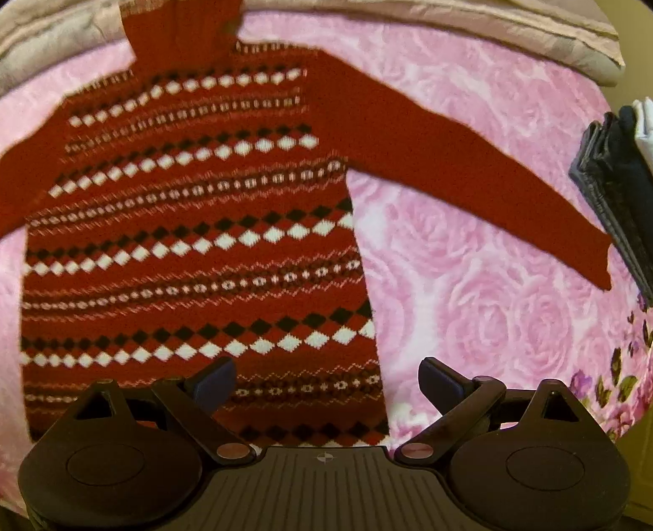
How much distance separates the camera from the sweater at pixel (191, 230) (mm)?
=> 279 millimetres.
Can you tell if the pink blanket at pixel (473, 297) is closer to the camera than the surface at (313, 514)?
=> No.
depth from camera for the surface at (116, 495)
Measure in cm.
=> 3.4 centimetres.
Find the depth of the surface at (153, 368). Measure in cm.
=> 24.1 centimetres.
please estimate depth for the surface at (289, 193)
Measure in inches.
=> 12.0 inches.
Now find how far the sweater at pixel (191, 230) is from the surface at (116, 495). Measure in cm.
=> 27.2 centimetres.
